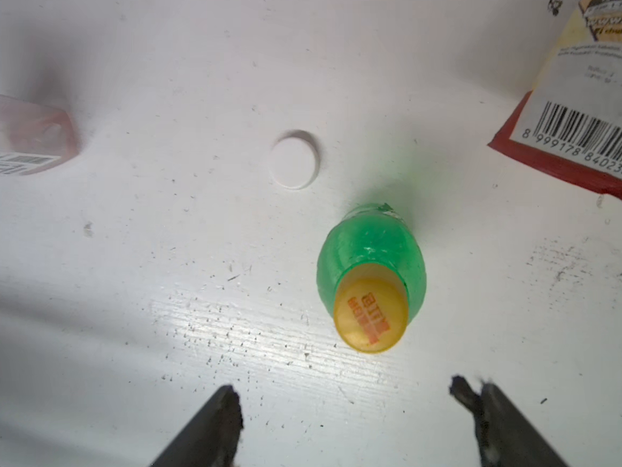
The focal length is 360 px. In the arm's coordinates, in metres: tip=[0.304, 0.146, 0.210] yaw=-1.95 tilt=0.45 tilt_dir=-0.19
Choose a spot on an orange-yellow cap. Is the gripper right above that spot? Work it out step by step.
Orange-yellow cap: pixel (369, 306)
Spot straight below the gripper: (370, 338)
Error right in the image: about 0.000 m
Error up in the image: about 0.012 m
Image right, in the arm's axes = (cos(yaw), sin(yaw)) = (cos(-1.95), sin(-1.95)) = (-0.370, -0.929)
Image up, in the arm's axes = (-sin(yaw), cos(yaw)) = (0.929, -0.370)
Move = error right * image right + error up * image up = 0.000 * (-0.370, -0.929) + 0.012 * (0.929, -0.370) = (0.011, -0.004) m
Goal = tip + move = (0.304, 0.146) + (0.011, -0.004) = (0.315, 0.142) m
Length of the move = sqrt(0.011^2 + (-0.004)^2) = 0.012 m
Lined up (within 0.02 m)? 0.012 < 0.02, so yes
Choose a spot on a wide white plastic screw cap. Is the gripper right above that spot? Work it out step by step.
Wide white plastic screw cap: pixel (294, 156)
Spot straight below the gripper: (370, 338)
Error right in the image: about -0.070 m
Error up in the image: about 0.076 m
Image right, in the arm's axes = (cos(yaw), sin(yaw)) = (cos(-1.95), sin(-1.95)) = (-0.370, -0.929)
Image up, in the arm's axes = (-sin(yaw), cos(yaw)) = (0.929, -0.370)
Move = error right * image right + error up * image up = -0.070 * (-0.370, -0.929) + 0.076 * (0.929, -0.370) = (0.097, 0.037) m
Goal = tip + move = (0.304, 0.146) + (0.097, 0.037) = (0.401, 0.183) m
Length of the move = sqrt(0.097^2 + 0.037^2) = 0.104 m
Lined up (within 0.02 m)? 0.104 >= 0.02, so no
